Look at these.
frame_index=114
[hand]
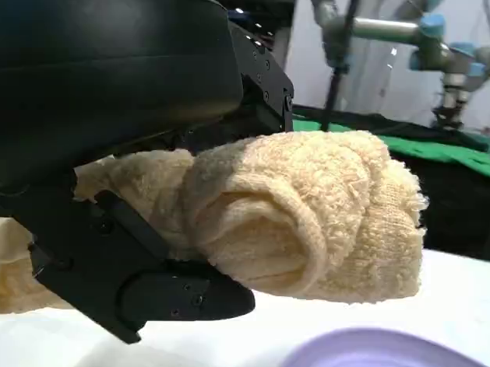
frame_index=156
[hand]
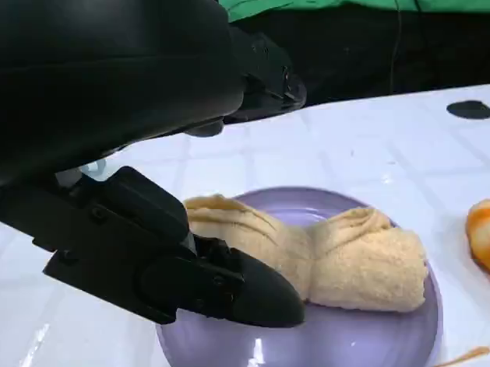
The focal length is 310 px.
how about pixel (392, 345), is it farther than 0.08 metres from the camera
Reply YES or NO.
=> YES
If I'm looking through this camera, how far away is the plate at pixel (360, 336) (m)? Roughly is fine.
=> Approx. 0.19 metres
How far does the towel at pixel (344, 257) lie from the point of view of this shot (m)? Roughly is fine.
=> Approx. 0.19 metres
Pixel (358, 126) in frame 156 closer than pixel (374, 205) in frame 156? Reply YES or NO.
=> NO
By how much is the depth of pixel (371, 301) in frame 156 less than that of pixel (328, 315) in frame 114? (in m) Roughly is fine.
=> 0.10 metres
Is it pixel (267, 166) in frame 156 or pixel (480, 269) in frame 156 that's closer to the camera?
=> Pixel (480, 269) in frame 156
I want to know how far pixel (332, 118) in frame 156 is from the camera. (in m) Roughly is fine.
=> Approx. 0.45 metres
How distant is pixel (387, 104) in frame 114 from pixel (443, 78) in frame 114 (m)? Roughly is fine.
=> Approx. 0.82 metres
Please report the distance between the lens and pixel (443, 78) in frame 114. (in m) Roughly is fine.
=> Approx. 1.00 metres
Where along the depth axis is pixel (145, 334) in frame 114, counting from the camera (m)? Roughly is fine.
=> Approx. 0.24 metres
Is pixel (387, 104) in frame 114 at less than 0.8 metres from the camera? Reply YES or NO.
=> NO
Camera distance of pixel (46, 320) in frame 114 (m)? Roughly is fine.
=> Approx. 0.24 metres
